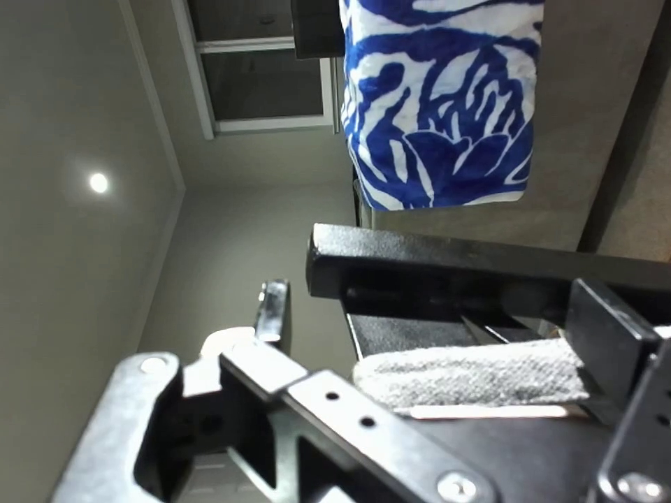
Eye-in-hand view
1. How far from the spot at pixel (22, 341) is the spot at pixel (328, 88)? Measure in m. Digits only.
2.94
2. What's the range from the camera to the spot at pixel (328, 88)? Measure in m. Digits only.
4.30
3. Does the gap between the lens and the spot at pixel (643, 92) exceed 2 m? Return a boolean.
false
